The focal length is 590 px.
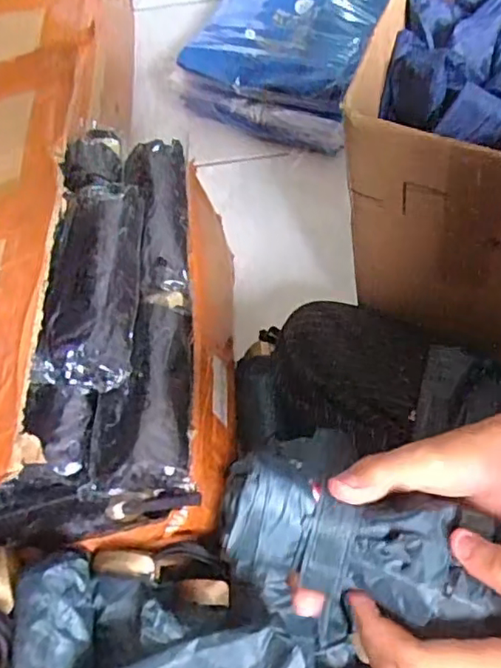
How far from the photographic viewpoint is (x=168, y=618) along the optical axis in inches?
15.38

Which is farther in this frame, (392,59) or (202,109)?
(202,109)

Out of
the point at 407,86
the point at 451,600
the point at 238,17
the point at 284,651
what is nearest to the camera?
the point at 451,600

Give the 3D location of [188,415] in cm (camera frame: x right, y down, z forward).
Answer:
(-4.6, 6.4, 47.8)

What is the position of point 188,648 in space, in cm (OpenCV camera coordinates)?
(-3.6, 19.6, 37.9)

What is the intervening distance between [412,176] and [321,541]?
10.88 inches

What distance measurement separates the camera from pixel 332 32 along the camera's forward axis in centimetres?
82.0

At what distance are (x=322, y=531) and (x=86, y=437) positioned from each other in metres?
0.276

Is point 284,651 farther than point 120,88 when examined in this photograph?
No

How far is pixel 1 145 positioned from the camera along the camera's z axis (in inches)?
18.18

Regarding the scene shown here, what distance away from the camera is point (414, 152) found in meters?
0.403

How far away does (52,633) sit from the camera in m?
0.395

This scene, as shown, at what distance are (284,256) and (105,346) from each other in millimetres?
346

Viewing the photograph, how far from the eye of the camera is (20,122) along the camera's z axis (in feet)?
1.515

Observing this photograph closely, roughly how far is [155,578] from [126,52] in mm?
774

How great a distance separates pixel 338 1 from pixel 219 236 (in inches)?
17.47

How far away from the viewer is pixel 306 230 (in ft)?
2.485

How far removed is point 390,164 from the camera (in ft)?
1.394

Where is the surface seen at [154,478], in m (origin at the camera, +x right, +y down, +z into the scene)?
(-0.067, 0.105, 0.448)

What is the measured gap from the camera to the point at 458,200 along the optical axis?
1.372 ft

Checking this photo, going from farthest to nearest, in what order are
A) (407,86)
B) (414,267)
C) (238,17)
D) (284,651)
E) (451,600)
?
(238,17) > (414,267) > (407,86) > (284,651) > (451,600)

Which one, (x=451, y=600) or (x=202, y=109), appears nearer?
(x=451, y=600)

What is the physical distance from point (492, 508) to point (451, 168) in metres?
0.230
